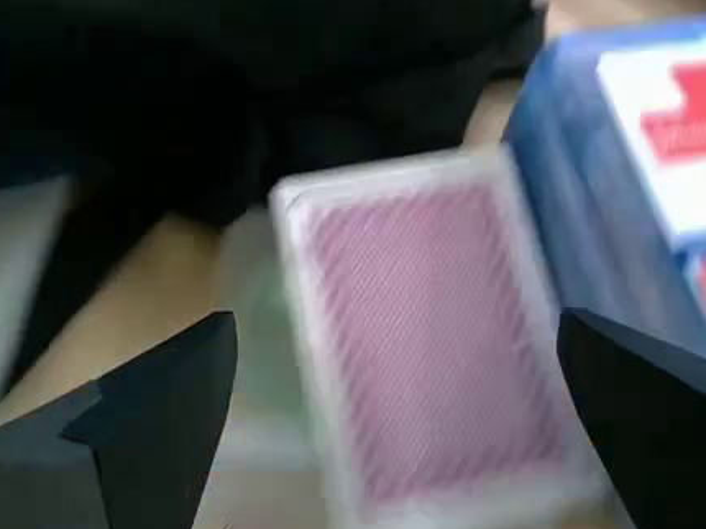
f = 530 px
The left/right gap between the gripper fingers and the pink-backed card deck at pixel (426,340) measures 7 millimeters to the right.
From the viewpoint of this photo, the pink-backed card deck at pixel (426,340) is 128 millimeters away.
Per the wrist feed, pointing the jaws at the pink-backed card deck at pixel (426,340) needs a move down.
